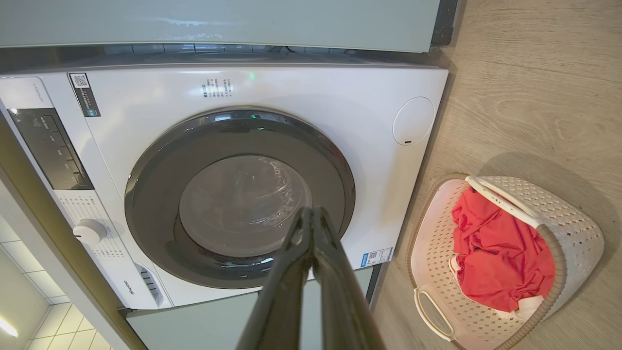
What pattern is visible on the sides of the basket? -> The sides of the basket are covered with rows of small holes.
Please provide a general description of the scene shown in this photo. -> The photo, which appears turned on its side, shows a white front-loading washing machine set between pale grey panels. A light-coloured basket holding red fabric rests on a wood-look floor beside it. Dark gripper fingers extend into view from the bottom edge.
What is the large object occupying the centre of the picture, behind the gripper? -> It is a front-loading washing machine.
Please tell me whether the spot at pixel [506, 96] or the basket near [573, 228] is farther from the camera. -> The spot at pixel [506, 96]
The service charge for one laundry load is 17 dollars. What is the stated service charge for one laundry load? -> The stated service charge is 17 dollars.
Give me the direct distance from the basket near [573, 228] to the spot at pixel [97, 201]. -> 30.2 inches
